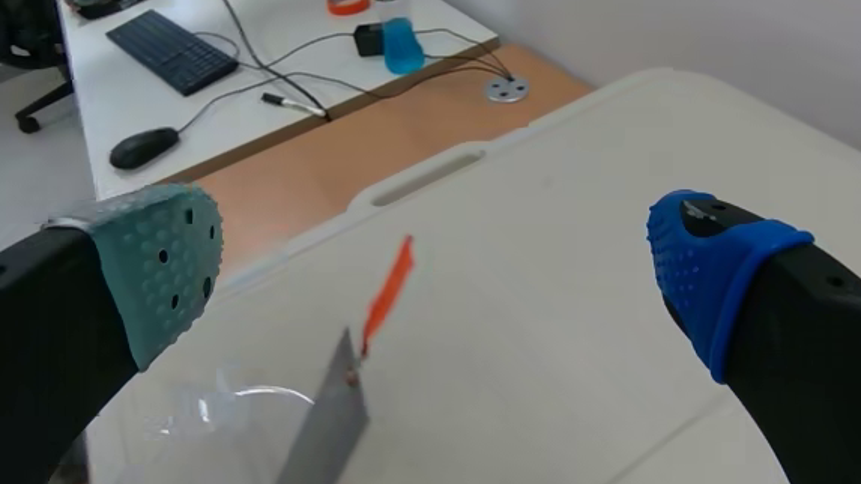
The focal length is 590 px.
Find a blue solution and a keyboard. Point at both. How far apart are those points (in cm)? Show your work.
Blue solution: pixel (401, 48), depth ~ 99.1 cm
Keyboard: pixel (188, 63), depth ~ 108.4 cm
Offset across the image ~ 41.2 cm
Depth offset = 108.4 - 99.1 = 9.3 cm
Total distance = sqrt(offset across the image**2 + depth offset**2) = sqrt(41.2**2 + 9.3**2) = 42.2 cm
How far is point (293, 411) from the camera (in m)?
0.340
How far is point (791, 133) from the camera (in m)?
0.464
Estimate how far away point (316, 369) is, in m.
0.357
